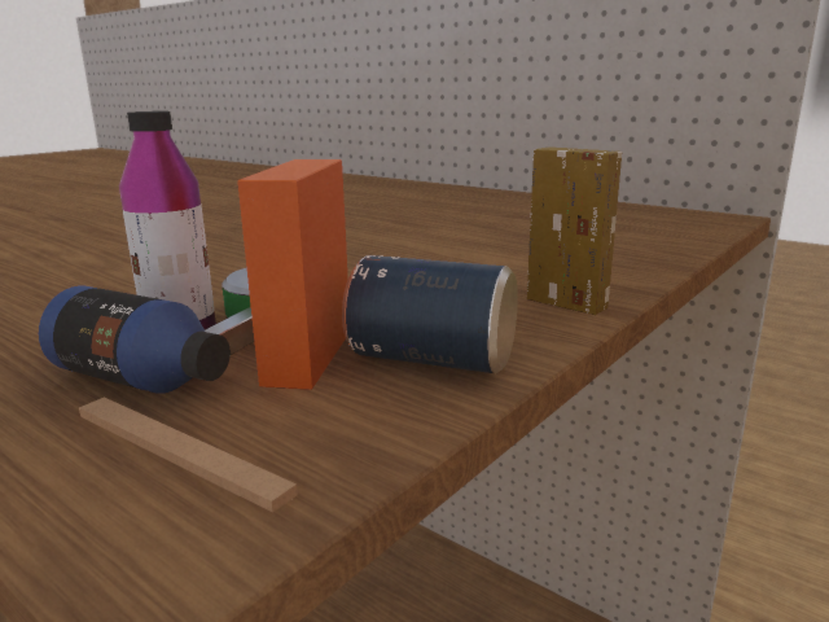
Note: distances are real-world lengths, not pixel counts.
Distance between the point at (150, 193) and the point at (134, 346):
13 centimeters
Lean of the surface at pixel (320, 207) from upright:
0 degrees
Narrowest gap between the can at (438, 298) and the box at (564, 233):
11 centimeters
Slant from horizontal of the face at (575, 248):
90 degrees
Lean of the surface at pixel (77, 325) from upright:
32 degrees
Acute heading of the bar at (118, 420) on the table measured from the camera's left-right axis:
35 degrees
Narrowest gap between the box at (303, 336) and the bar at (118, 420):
7 centimeters
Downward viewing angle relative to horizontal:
20 degrees
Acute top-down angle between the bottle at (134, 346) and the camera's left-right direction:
26 degrees
